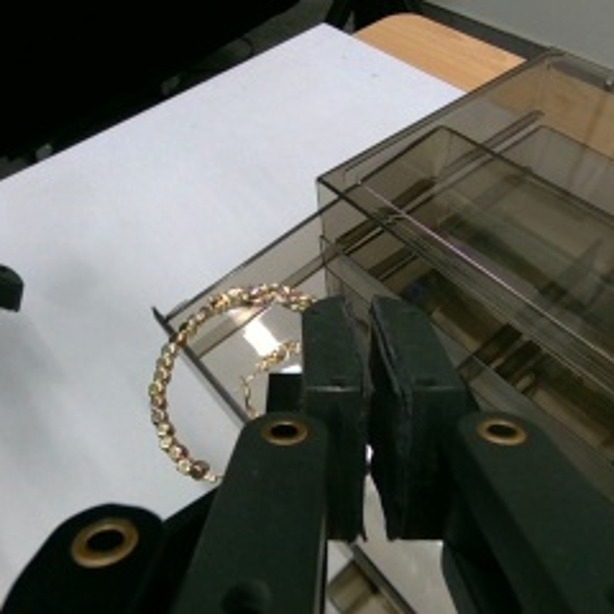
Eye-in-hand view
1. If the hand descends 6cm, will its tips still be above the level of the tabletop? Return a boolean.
true
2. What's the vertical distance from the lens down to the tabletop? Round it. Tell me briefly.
It's 24cm up.
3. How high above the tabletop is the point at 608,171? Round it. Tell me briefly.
Its height is 7cm.
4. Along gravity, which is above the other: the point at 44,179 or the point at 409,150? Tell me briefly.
It's the point at 409,150.
